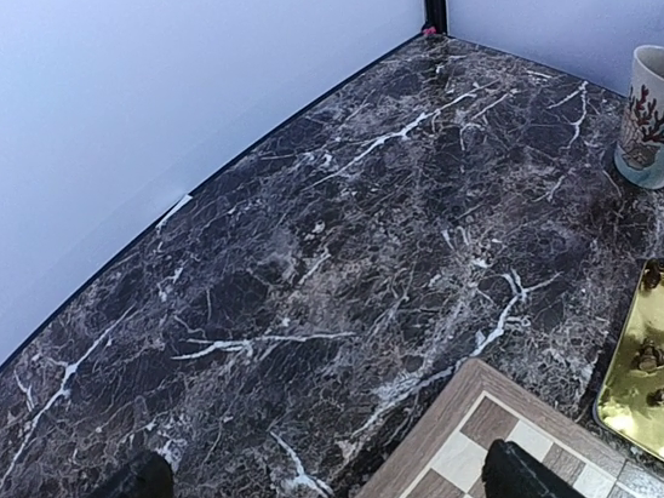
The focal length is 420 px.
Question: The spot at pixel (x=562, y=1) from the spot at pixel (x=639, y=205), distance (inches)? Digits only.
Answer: 14.6

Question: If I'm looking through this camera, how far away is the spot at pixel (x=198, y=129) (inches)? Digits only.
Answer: 19.3

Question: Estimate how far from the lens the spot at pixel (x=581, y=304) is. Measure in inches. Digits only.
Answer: 12.5

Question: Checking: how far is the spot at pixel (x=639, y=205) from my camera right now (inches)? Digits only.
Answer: 14.3

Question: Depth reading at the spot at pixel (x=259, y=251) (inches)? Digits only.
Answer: 16.6

